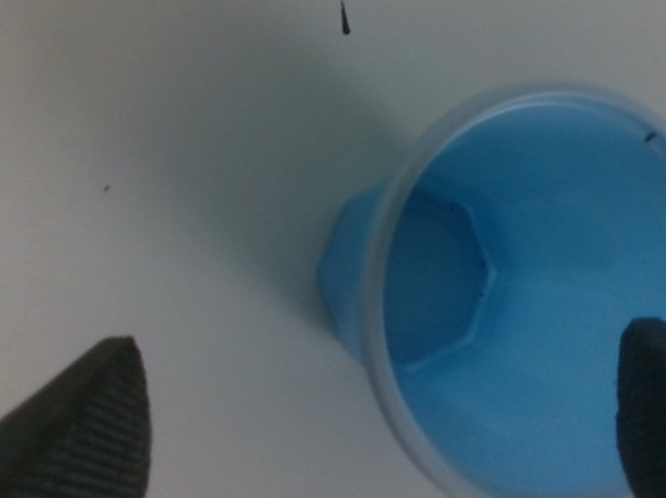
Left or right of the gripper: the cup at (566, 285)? right
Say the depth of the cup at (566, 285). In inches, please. 7.0
